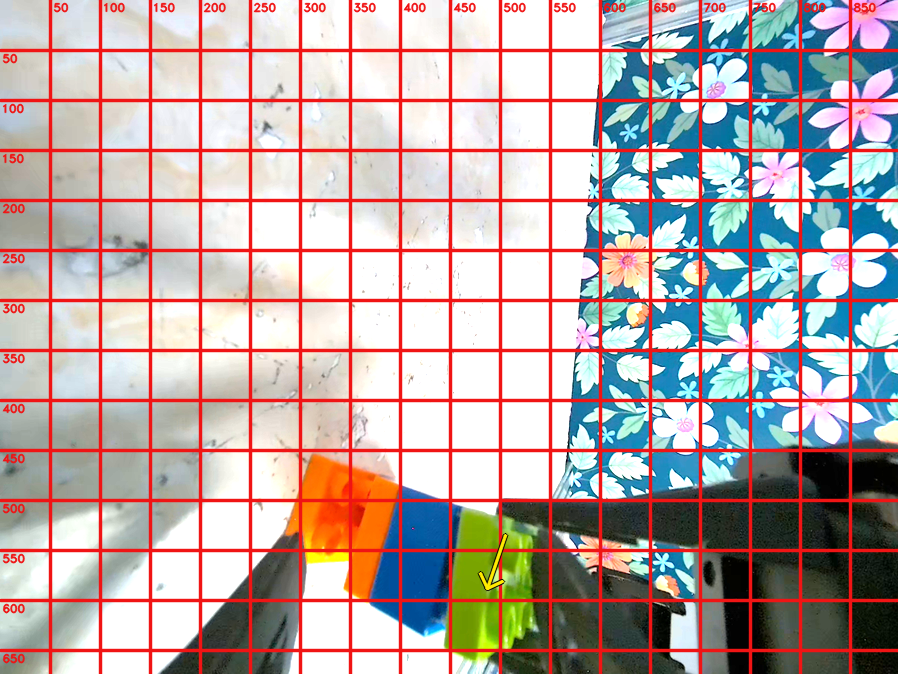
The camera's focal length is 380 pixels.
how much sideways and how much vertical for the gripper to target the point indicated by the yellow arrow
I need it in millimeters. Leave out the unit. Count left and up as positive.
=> (-16, -6)
